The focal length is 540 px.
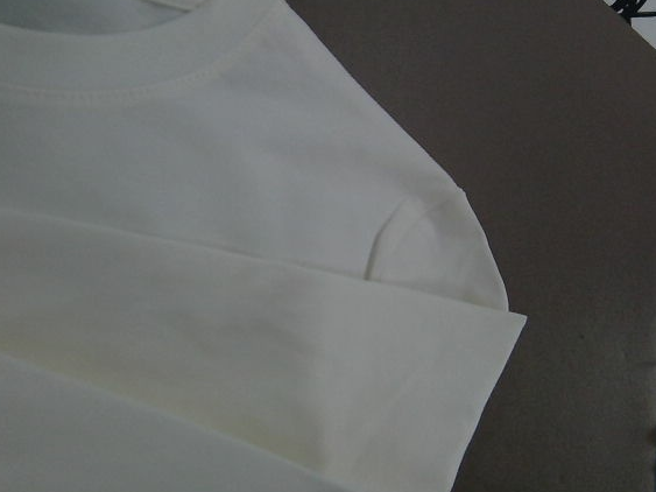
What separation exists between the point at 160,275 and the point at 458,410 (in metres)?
0.13

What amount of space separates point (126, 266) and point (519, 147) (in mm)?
214

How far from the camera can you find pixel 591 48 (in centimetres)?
35.2

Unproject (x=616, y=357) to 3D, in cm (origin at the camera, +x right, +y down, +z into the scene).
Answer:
(15.8, 6.1, 29.5)

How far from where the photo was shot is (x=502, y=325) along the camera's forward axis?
0.832 ft

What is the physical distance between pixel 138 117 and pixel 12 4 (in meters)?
0.05

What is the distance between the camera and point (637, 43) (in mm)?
385

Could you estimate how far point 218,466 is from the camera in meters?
0.15

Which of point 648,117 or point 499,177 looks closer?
point 499,177

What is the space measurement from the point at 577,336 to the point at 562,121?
0.12 meters

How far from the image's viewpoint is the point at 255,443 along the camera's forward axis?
0.605 feet

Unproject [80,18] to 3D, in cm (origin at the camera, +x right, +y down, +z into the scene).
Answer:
(-8.6, -7.9, 18.8)

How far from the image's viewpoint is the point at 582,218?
30.6 cm

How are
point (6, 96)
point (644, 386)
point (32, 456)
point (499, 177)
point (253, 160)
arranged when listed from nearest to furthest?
point (32, 456) → point (6, 96) → point (253, 160) → point (499, 177) → point (644, 386)

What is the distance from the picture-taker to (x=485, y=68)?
29.3cm

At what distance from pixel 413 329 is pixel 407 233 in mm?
42

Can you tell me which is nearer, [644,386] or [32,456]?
[32,456]

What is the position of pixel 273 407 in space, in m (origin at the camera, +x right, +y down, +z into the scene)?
(-0.019, 0.057, 0.190)

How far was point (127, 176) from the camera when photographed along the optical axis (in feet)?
0.60

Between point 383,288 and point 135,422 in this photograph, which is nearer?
point 135,422

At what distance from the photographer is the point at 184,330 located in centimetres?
18.0

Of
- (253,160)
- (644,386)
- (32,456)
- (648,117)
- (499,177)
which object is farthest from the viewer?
(648,117)

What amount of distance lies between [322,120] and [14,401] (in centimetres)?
15.2
